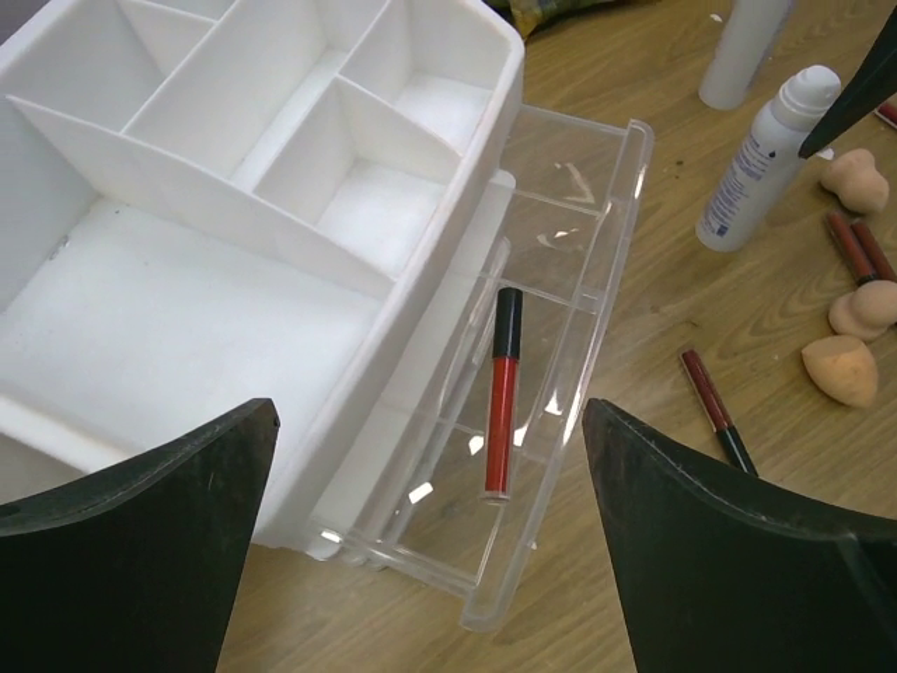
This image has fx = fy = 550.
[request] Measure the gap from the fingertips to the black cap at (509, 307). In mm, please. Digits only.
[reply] 133
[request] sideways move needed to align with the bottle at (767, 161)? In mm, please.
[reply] right 217
